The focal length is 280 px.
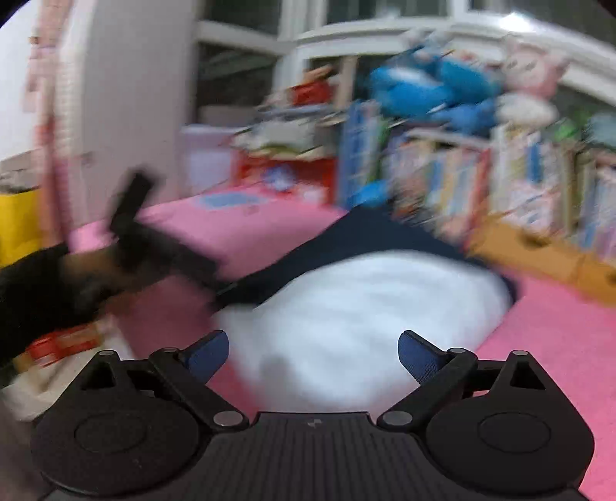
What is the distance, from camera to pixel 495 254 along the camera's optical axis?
51.0cm

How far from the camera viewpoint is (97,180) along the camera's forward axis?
21.08 inches

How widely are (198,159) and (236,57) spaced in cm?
36.5

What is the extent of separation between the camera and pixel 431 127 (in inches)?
21.68

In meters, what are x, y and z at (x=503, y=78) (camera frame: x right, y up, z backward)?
(0.443, 0.441, -0.459)

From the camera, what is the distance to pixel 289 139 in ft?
2.095

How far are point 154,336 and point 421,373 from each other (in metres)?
0.228

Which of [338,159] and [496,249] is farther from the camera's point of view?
[338,159]

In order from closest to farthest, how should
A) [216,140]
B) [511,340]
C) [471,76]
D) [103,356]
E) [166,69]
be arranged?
[103,356] < [511,340] < [471,76] < [166,69] < [216,140]

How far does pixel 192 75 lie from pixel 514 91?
83.6 centimetres

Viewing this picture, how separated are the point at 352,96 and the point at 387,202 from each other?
27.7cm

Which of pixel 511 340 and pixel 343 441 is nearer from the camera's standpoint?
pixel 343 441

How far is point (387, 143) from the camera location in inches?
24.16

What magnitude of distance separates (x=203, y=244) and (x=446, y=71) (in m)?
0.607

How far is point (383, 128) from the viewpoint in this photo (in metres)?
0.599

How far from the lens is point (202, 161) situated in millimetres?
763

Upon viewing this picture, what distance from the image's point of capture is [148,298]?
0.925ft

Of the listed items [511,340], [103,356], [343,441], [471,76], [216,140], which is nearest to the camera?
[343,441]

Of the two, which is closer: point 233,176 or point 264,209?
point 264,209

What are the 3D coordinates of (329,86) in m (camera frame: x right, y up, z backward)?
(0.039, 0.462, -0.644)

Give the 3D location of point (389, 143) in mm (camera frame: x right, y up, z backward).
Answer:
(174, 284, -613)

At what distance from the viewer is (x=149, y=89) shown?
0.542 meters

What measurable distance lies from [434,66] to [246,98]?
1.956ft
